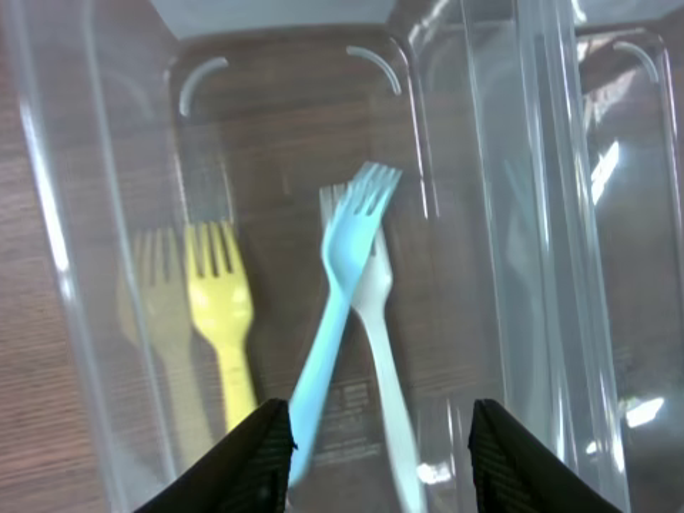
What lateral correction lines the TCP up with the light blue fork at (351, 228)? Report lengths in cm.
Left 1.6 cm.

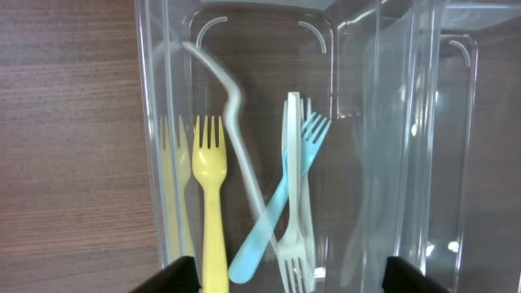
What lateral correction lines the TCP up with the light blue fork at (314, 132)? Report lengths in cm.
Right 1.8 cm.

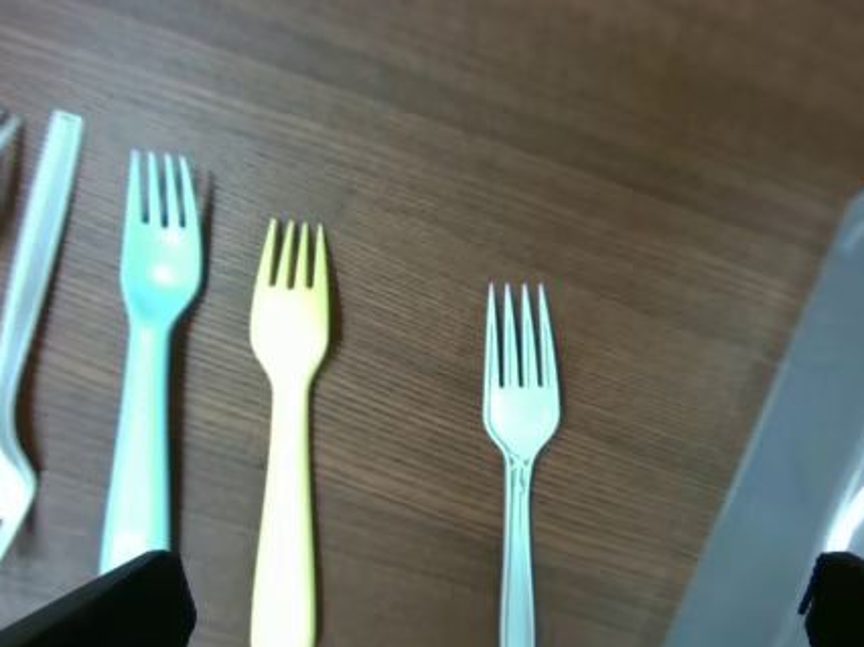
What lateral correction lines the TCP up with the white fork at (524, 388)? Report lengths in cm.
Right 0.8 cm.

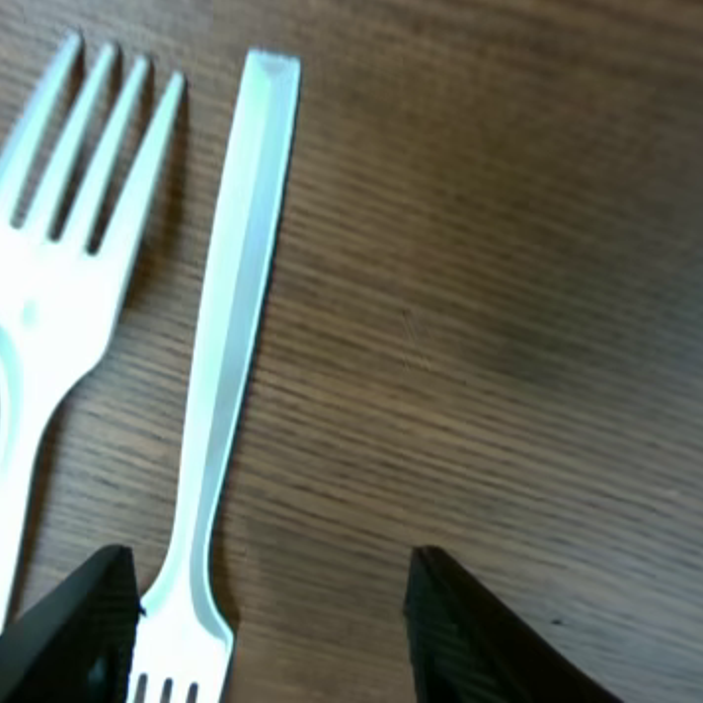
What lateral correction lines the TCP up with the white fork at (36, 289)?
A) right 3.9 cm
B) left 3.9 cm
B

